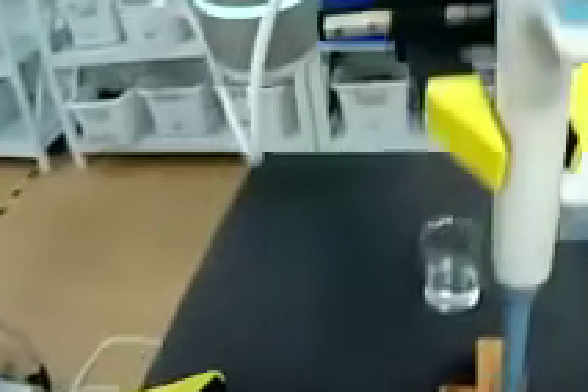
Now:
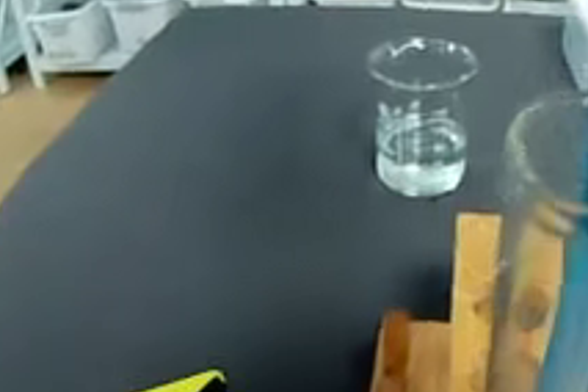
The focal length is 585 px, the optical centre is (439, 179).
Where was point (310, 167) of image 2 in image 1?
[382, 294]
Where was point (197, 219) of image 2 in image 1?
[318, 332]
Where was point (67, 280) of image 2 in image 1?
[242, 375]
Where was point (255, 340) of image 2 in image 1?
out of view
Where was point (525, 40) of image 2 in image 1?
hidden
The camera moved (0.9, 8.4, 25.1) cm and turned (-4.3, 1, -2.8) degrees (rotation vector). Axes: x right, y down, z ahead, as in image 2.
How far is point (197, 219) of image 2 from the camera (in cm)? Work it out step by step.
Same point in image 1: (318, 332)
Lens distortion: too large to triangulate
Depth by eye ≈ 34.6 cm
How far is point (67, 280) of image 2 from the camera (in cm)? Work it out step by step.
Same point in image 1: (242, 375)
Lens distortion: too large to triangulate
Depth by eye ≈ 29.6 cm
